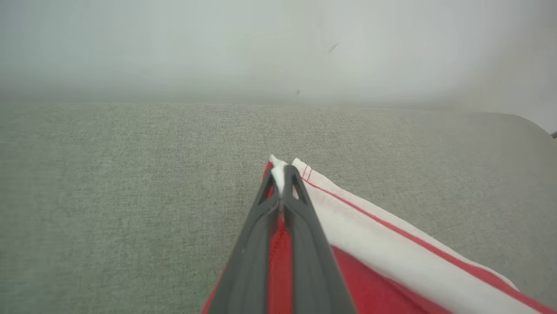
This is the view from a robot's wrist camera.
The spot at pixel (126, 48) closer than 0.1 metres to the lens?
No
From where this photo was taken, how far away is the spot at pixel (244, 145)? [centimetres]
Approx. 19.1 centimetres
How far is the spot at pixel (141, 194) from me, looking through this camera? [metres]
Approx. 0.143 metres
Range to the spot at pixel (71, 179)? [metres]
Approx. 0.137 metres
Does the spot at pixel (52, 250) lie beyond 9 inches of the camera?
No
